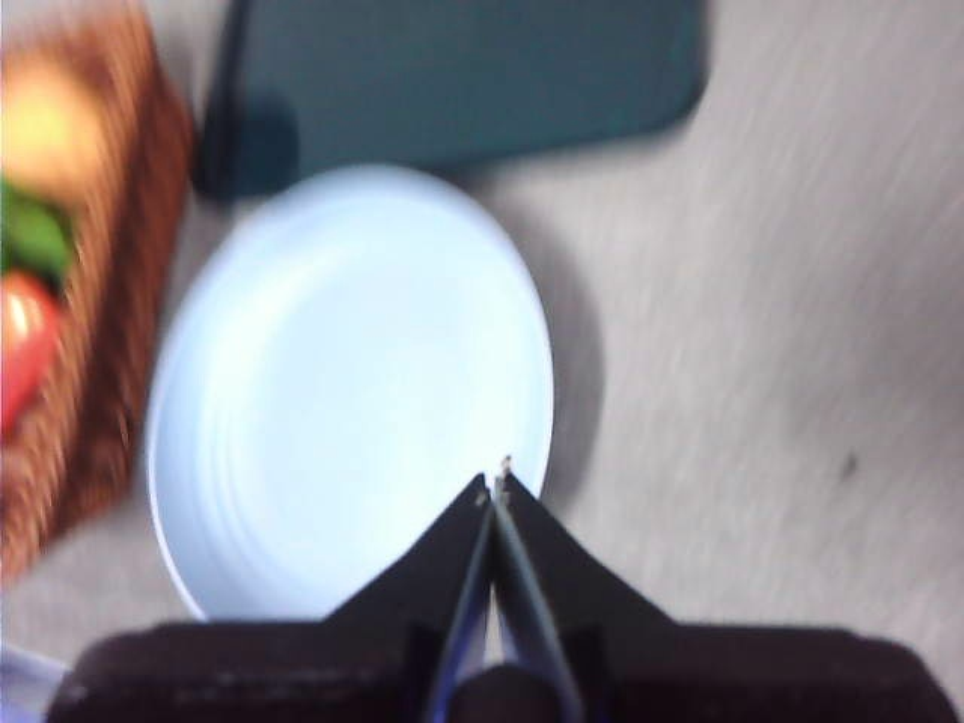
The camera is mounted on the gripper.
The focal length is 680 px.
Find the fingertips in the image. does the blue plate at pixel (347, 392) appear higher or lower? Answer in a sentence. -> In the image, the blue plate at pixel (347, 392) appears higher than the fingertips.
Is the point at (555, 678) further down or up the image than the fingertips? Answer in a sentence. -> The point at (555, 678) is further down in the image.
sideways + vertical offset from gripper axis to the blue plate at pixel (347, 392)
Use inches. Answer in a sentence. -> Go 2.6 inches to the left and 1.9 inches down.
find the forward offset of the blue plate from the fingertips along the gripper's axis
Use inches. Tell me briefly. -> Approximately 6.6 inches.
